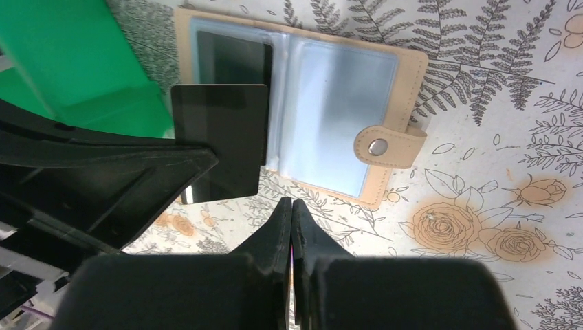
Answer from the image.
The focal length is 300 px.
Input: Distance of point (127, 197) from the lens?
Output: Roughly 171 millimetres.
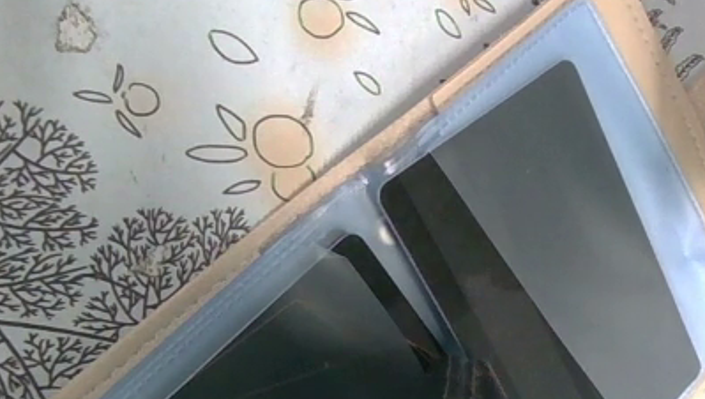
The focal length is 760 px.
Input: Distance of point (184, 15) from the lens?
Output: Roughly 136 millimetres.
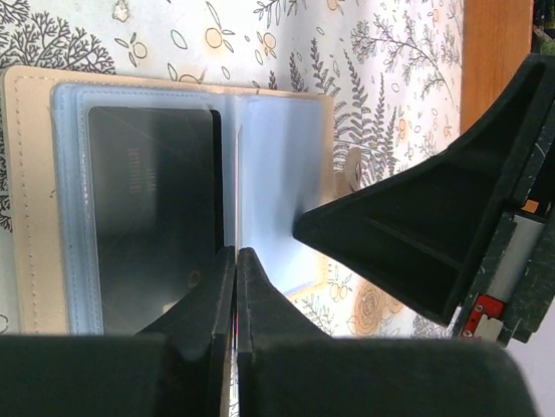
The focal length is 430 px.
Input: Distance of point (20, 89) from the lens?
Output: Roughly 113 millimetres.
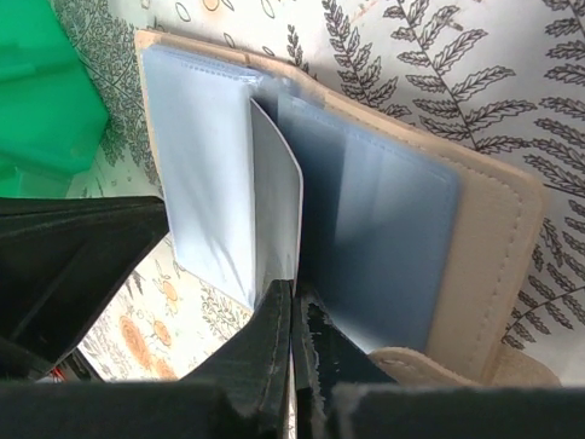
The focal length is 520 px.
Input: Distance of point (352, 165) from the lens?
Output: Roughly 130 millimetres.
